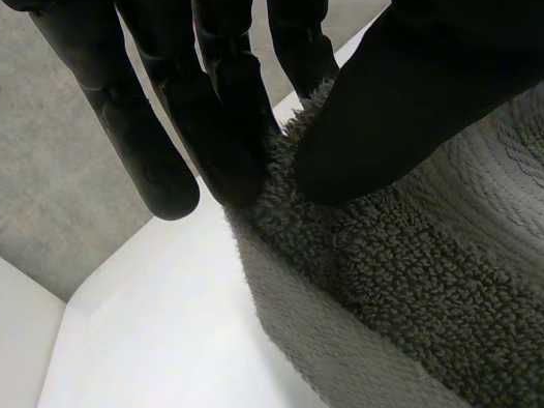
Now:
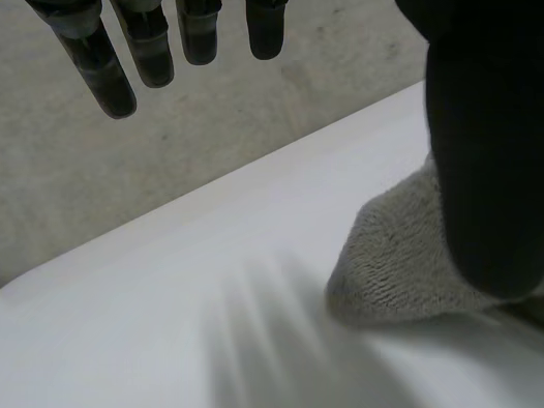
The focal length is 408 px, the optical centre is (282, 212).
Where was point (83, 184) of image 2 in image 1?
[119, 170]
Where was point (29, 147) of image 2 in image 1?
[54, 145]
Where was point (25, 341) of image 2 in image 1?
[132, 327]
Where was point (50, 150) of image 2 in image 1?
[75, 143]
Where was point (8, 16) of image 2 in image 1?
out of view
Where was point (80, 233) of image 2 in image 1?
[130, 222]
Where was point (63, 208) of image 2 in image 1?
[106, 200]
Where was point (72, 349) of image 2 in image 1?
[194, 315]
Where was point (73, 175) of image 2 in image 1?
[107, 163]
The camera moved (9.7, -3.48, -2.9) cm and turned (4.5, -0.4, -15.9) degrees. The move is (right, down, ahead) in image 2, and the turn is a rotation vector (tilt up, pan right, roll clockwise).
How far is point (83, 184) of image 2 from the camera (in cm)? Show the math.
In image 1: (119, 170)
Lens distortion: small
Without the rotation = (119, 170) rotated by (-4.5, 0.4, 15.9) degrees = (137, 160)
Shift in x = 137 - 83 = 54 px
Pixels from centre = 137 - 282 = -145 px
Depth = (focal length × move right - pixels from centre × move ahead) / shift = (408 × 9.7 - (-145) × (-2.9)) / 54 = (3957.6 - 420.5) / 54 = 3537.1 / 54 = 65.5 cm
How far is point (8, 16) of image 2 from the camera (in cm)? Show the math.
In image 1: out of view, so can't triangulate
Depth ≈ 55.7 cm
